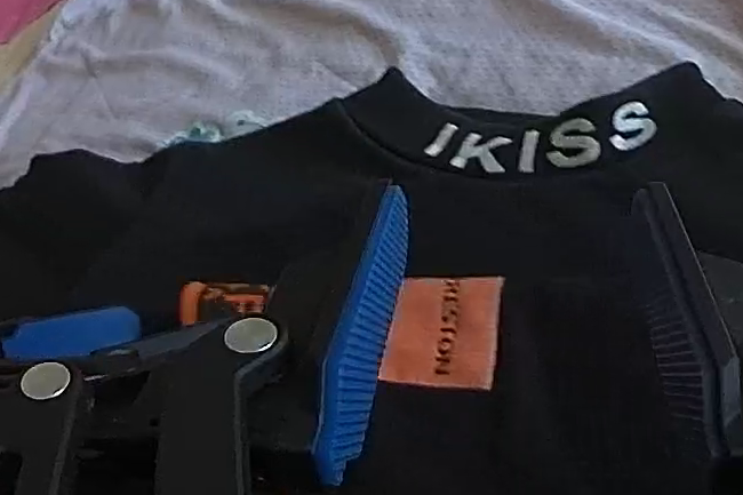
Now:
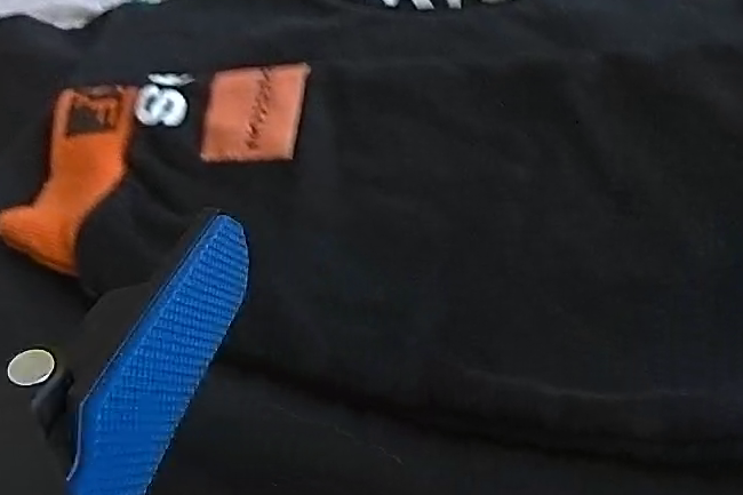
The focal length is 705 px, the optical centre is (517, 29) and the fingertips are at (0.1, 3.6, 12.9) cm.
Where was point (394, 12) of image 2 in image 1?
[463, 176]
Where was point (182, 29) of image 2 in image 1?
[246, 180]
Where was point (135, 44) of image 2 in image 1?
[199, 193]
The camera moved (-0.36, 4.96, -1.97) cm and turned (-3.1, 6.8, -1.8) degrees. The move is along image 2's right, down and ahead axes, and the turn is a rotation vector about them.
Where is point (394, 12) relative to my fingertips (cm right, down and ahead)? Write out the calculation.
In image 1: (463, 176)
Lens distortion: small
With the camera's turn undone = (463, 176) rotated by (3.1, -6.8, 1.8) degrees = (375, 136)
Disparity in y = 136 - 12 = 124 px
Pixels from centre = 136 - 29 = 107 px
Depth = (focal length * move down - pixels from centre * move ahead) / disparity = (705 * 4.96 - 107 * (-1.97)) / 124 = (3496.8 - (-210.79)) / 124 = 3707.59 / 124 = 29.9 cm
Right of the camera = (x - centre x) * depth / focal length = (394 - 517) * 29.9 / 705 = -5.2 cm
Down from the camera = (y - centre y) * depth / focal length = (12 - 29) * 29.9 / 705 = -0.7 cm
From the fingertips = (right, down, depth) - fingertips = (-5.2, -0.7, 29.9) - (0.1, 3.6, 12.9) = (-5.3, -4.3, 17.0) cm
Between the fingers? no
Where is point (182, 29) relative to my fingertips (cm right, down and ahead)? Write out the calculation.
In image 1: (246, 180)
Lens distortion: too large to triangulate
Depth by eye ~ 30.9 cm
Right of the camera ~ -16.0 cm
Down from the camera ~ 0.0 cm
From the fingertips = (right, down, depth) - fingertips = (-16.0, 0.0, 30.9) - (0.1, 3.6, 12.9) = (-16.1, -3.6, 18.0) cm
Between the fingers? no
